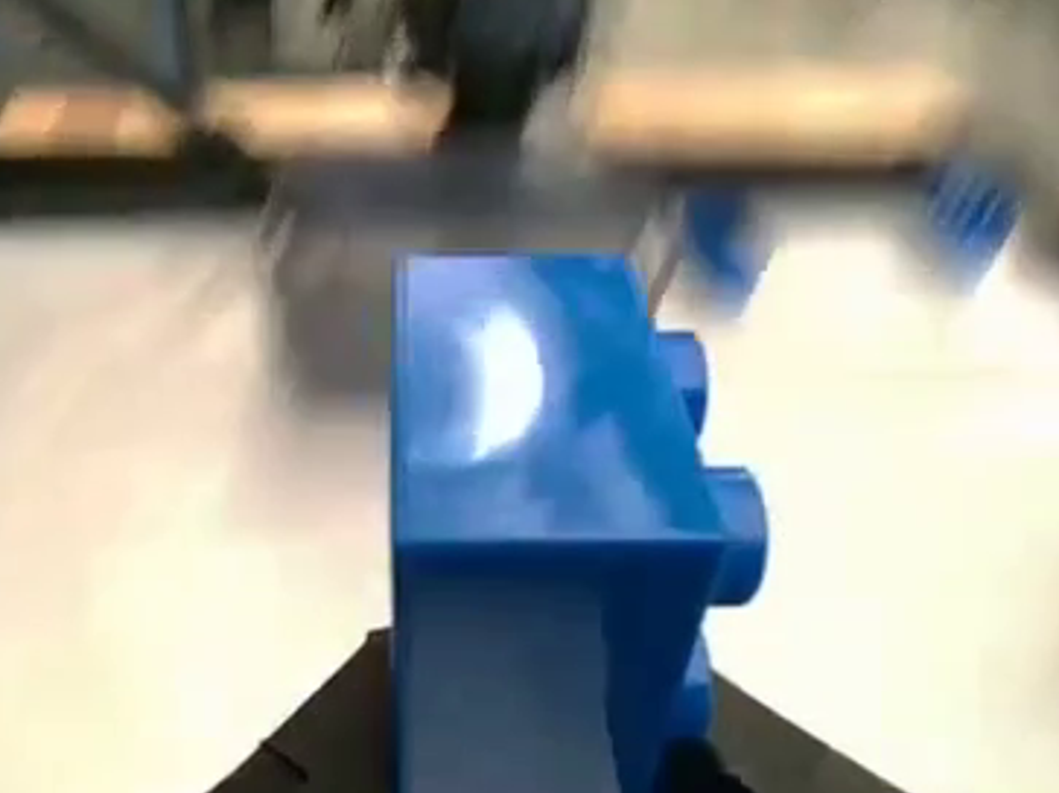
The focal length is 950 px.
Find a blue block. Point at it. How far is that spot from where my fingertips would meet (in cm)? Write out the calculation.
Where the fingertips would meet: at (500, 673), depth ≈ 10.9 cm
Blue block: at (544, 546), depth ≈ 6.3 cm
Forward = object depth - fingertip depth = 6.3 - 10.9 = -4.6 cm
Right of the fingertips ≈ -0.2 cm
Down from the fingertips ≈ -1.6 cm
Straight-line distance = √(forward² + right² + down²) = √((-4.6)² + (-0.2)² + (-1.6)²) = 4.9 cm
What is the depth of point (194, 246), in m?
0.607
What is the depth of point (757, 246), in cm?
62.6
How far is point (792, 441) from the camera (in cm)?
49.8
